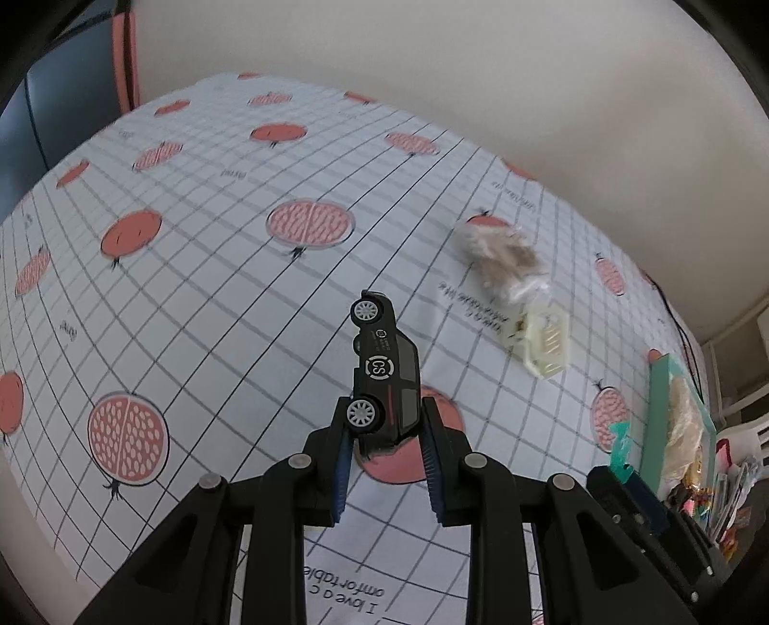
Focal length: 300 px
Query: please estimate depth for the black toy car
1: 4.9 centimeters
2: 10.0 centimeters
3: 2.4 centimeters
4: 20.5 centimeters
Result: 2
Query: is the black toy car thinner than 5.8 centimeters across
1: No
2: Yes
Result: 2
